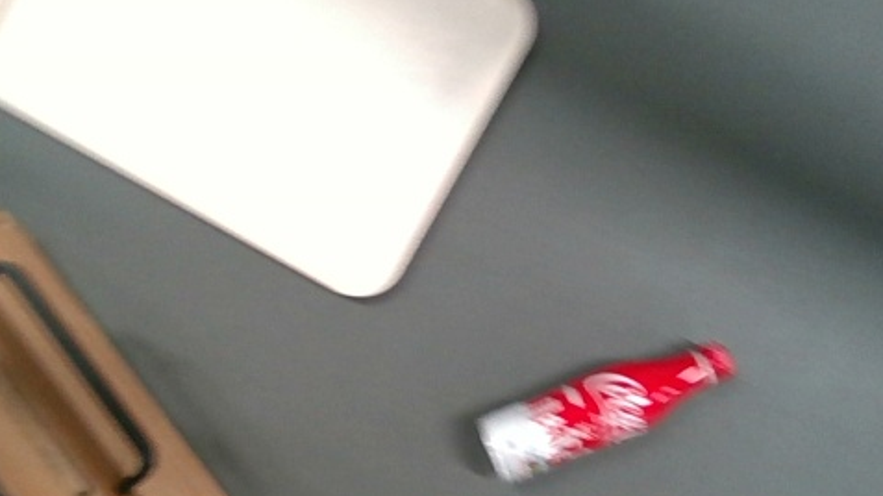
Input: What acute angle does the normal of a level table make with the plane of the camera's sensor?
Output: ~87 deg
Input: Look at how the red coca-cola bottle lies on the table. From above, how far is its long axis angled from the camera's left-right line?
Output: ~21 deg
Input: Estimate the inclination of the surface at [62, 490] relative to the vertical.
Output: ~1 deg
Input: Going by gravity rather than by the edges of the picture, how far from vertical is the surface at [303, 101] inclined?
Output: ~90 deg
